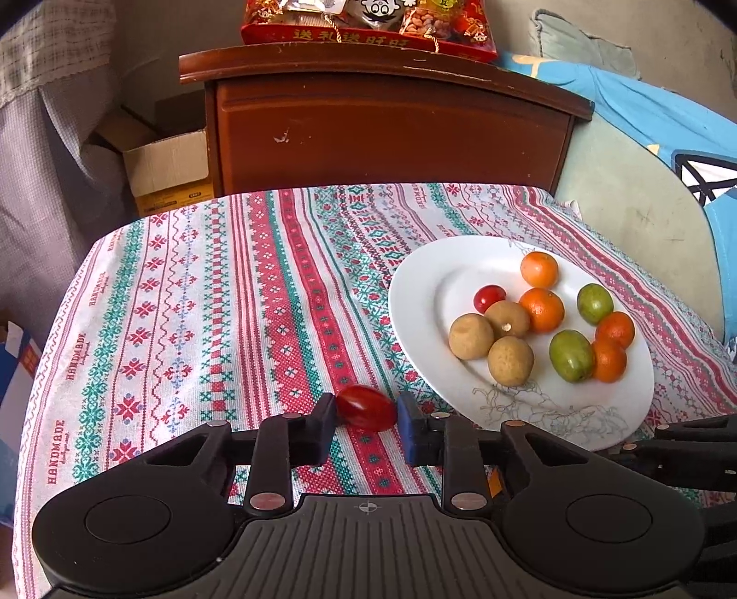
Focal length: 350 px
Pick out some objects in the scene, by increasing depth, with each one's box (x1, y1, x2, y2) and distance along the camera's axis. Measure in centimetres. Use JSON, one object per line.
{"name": "small brown potato", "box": [487, 336, 534, 387], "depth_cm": 16.9}
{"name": "small orange fruit", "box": [591, 339, 627, 383], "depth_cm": 17.4}
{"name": "green oval fruit", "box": [549, 329, 595, 383], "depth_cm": 17.5}
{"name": "small brown potato", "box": [448, 313, 494, 360], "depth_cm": 17.9}
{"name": "small orange fruit", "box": [595, 311, 635, 349], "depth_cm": 19.2}
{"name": "small brown potato", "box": [484, 300, 531, 339], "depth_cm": 19.4}
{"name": "small orange fruit", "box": [518, 288, 565, 333], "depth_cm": 20.4}
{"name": "green oval fruit", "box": [577, 283, 614, 326], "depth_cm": 21.7}
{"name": "white plate", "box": [389, 236, 654, 451], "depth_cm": 24.1}
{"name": "small orange fruit", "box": [520, 251, 559, 288], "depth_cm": 24.3}
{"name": "brown cardboard box", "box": [96, 109, 214, 217], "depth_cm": 37.5}
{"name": "red snack gift box", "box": [241, 0, 498, 62], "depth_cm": 38.0}

